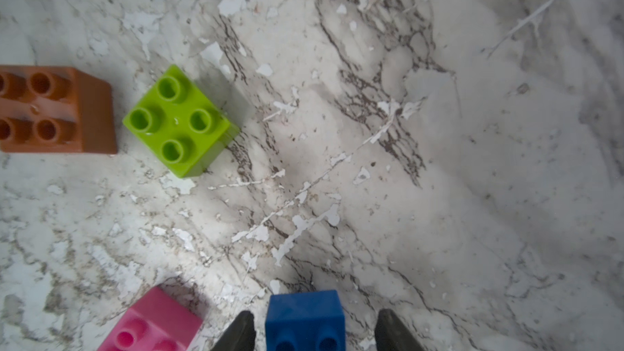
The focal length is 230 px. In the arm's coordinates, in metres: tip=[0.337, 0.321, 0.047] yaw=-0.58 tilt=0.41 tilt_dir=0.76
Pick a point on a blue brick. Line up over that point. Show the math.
Blue brick: at (304, 332)
Going straight down, the gripper lands at: (311, 326)
Offset right in the image ≈ -0.002 m
Offset up in the image ≈ 0.002 m
Image right, in the arm's axes = (cos(yaw), sin(yaw)) = (cos(-0.58), sin(-0.58)) = (0.836, -0.548)
Image up, in the arm's axes = (-sin(yaw), cos(yaw)) = (0.548, 0.836)
Move = offset right * image right + offset up * image up = -0.002 * (0.836, -0.548) + 0.002 * (0.548, 0.836) = (-0.001, 0.003) m
Target = tip + move = (0.337, 0.321) + (-0.001, 0.003) = (0.336, 0.324) m
Distance to move = sqrt((-0.001)^2 + 0.003^2) = 0.003 m
Lined up before the move (within 0.02 m)? 0.003 < 0.02, so yes
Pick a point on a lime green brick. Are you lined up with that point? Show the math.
Lime green brick: at (177, 121)
Going straight down, the gripper lands at: (311, 326)
Offset right in the image ≈ -0.056 m
Offset up in the image ≈ 0.079 m
Image right, in the arm's axes = (cos(yaw), sin(yaw)) = (cos(-0.58), sin(-0.58)) = (0.836, -0.548)
Image up, in the arm's axes = (-sin(yaw), cos(yaw)) = (0.548, 0.836)
Move = offset right * image right + offset up * image up = -0.056 * (0.836, -0.548) + 0.079 * (0.548, 0.836) = (-0.004, 0.097) m
Target = tip + move = (0.337, 0.321) + (-0.004, 0.097) = (0.333, 0.418) m
Distance to move = sqrt((-0.004)^2 + 0.097^2) = 0.097 m
Lined up (within 0.02 m)? 0.097 >= 0.02, so no
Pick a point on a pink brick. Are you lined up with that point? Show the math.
Pink brick: at (145, 341)
Going straight down, the gripper lands at: (311, 326)
Offset right in the image ≈ -0.075 m
Offset up in the image ≈ -0.013 m
Image right, in the arm's axes = (cos(yaw), sin(yaw)) = (cos(-0.58), sin(-0.58)) = (0.836, -0.548)
Image up, in the arm's axes = (-sin(yaw), cos(yaw)) = (0.548, 0.836)
Move = offset right * image right + offset up * image up = -0.075 * (0.836, -0.548) + (-0.013) * (0.548, 0.836) = (-0.070, 0.030) m
Target = tip + move = (0.337, 0.321) + (-0.070, 0.030) = (0.267, 0.351) m
Distance to move = sqrt((-0.070)^2 + 0.030^2) = 0.076 m
Lined up (within 0.02 m)? 0.076 >= 0.02, so no
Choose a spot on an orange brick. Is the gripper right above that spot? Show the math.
Orange brick: at (46, 109)
Going straight down, the gripper lands at: (311, 326)
Offset right in the image ≈ -0.107 m
Offset up in the image ≈ 0.083 m
Image right, in the arm's axes = (cos(yaw), sin(yaw)) = (cos(-0.58), sin(-0.58)) = (0.836, -0.548)
Image up, in the arm's axes = (-sin(yaw), cos(yaw)) = (0.548, 0.836)
Move = offset right * image right + offset up * image up = -0.107 * (0.836, -0.548) + 0.083 * (0.548, 0.836) = (-0.044, 0.128) m
Target = tip + move = (0.337, 0.321) + (-0.044, 0.128) = (0.293, 0.449) m
Distance to move = sqrt((-0.044)^2 + 0.128^2) = 0.135 m
Lined up (within 0.02 m)? 0.135 >= 0.02, so no
